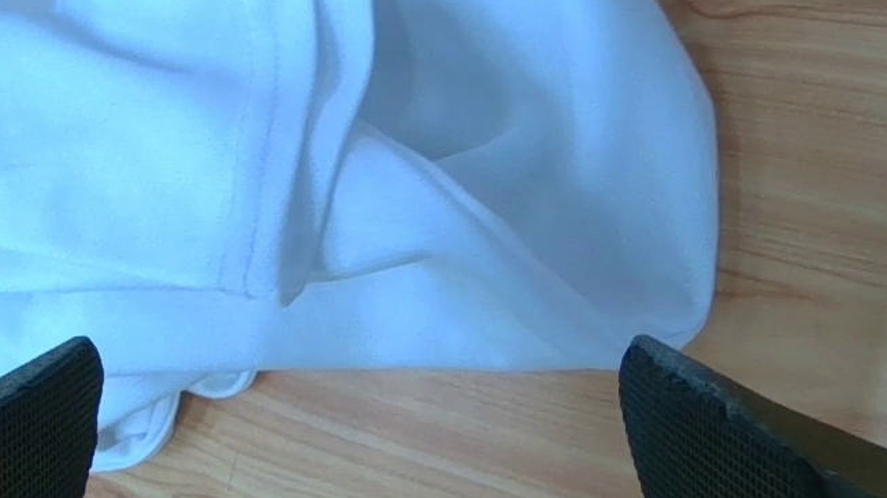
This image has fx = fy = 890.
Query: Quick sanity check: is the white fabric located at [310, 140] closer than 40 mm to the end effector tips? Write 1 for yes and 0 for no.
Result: 0
